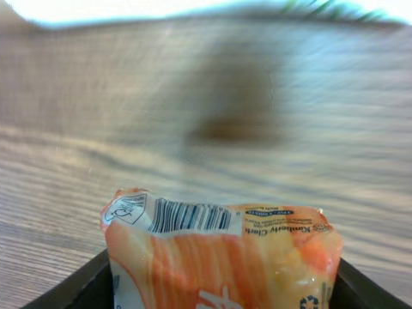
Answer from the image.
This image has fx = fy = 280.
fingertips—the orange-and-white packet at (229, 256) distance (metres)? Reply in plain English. Straight-line range from the fingertips to the orange-and-white packet at (229, 256): 0.034 m.
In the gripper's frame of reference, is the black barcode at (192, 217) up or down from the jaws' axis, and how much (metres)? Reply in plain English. Measured in the wrist cam image, the black barcode at (192, 217)'s vertical distance from the end effector's aim line is 0.028 m up.
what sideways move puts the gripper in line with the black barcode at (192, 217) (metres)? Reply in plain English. The lateral move that lines the hand up with the black barcode at (192, 217) is 0.006 m left.
